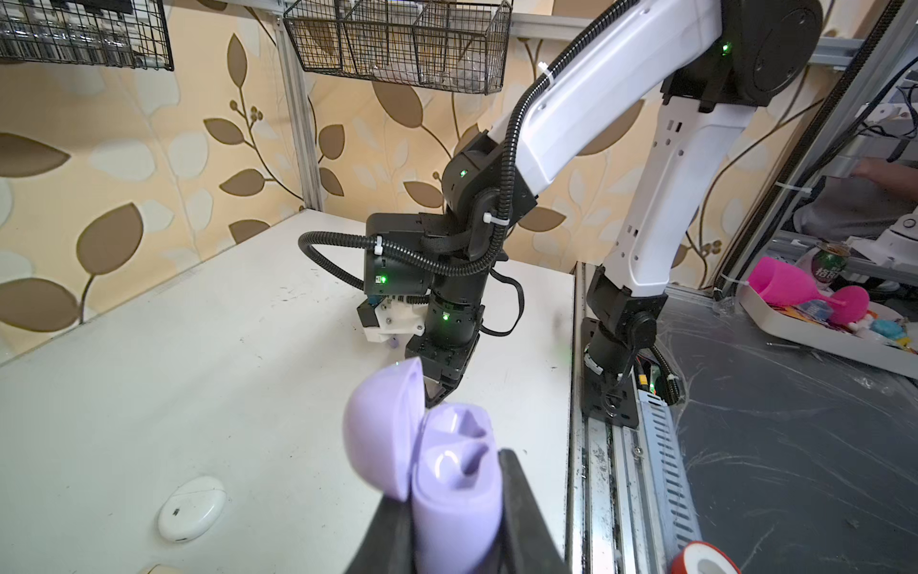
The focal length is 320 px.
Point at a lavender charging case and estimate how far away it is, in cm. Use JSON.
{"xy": [428, 459], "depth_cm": 7.0}
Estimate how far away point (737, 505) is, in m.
0.346
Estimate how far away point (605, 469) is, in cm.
36.7
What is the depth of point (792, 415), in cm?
44.8
